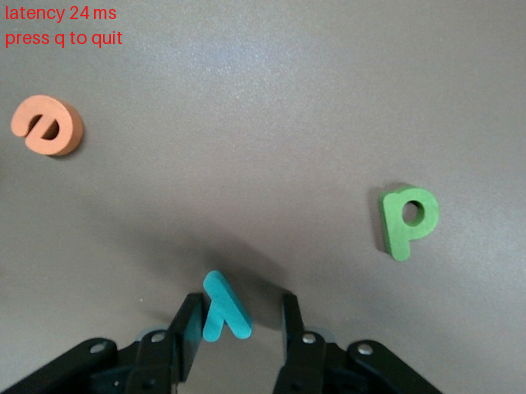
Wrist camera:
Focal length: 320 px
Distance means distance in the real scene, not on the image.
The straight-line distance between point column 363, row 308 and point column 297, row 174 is 0.075 metres.
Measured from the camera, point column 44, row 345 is 0.161 metres away.
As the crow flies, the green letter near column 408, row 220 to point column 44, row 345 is 0.192 metres.
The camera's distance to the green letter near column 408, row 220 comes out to 0.149 metres.
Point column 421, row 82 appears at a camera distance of 0.142 metres.
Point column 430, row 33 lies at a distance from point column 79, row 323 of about 0.217 metres.
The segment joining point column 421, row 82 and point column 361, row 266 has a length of 0.090 metres.
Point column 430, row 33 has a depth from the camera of 0.139 metres.
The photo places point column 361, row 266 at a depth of 0.155 metres.
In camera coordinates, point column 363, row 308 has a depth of 0.158 metres.
